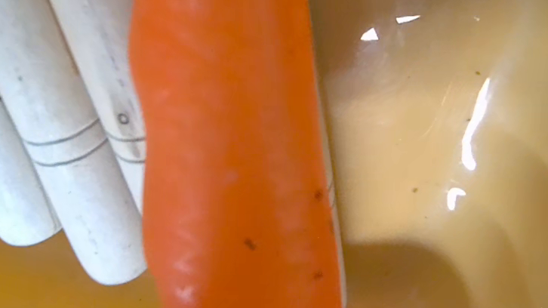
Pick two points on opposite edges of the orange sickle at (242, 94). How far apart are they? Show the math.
Actual size: about 2.6 cm
Edge pixels: (141, 105), (318, 86)
Size in pixels = sqrt((318 - 141)^2 + (105 - 86)^2) = 178 px
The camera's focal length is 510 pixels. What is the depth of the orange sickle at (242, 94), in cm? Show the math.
Distance = focal length * actual size / size in pixels = 510 * 2.6 / 178 = 7.4 cm
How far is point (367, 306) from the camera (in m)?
0.16
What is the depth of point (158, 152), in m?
0.07
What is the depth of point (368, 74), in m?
0.12
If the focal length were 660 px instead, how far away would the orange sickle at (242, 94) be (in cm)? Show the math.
Distance = focal length * actual size / size in pixels = 660 * 2.6 / 178 = 9.6 cm
